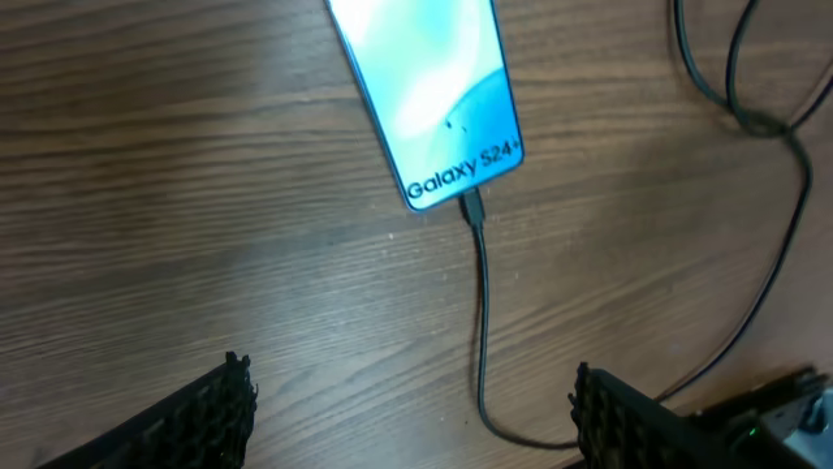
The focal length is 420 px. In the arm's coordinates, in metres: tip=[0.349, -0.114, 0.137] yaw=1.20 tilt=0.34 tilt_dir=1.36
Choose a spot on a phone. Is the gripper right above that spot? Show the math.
Phone: at (423, 47)
Where the gripper would land: (323, 195)
Offset right in the image ≈ 0.052 m
Offset up in the image ≈ 0.072 m
Image right, in the arm's axes = (cos(yaw), sin(yaw)) = (cos(1.20), sin(1.20)) = (0.362, 0.932)
Image up, in the arm's axes = (-sin(yaw), cos(yaw)) = (-0.932, 0.362)
Move = offset right × image right + offset up × image up = 0.052 × (0.362, 0.932) + 0.072 × (-0.932, 0.362) = (-0.048, 0.075) m
New position = tip + move = (0.349, -0.114) + (-0.048, 0.075) = (0.301, -0.039) m
Distance to move = √((-0.048)² + 0.075²) = 0.089 m
Lined up (within 0.02 m)? 0.089 ≥ 0.02, so no
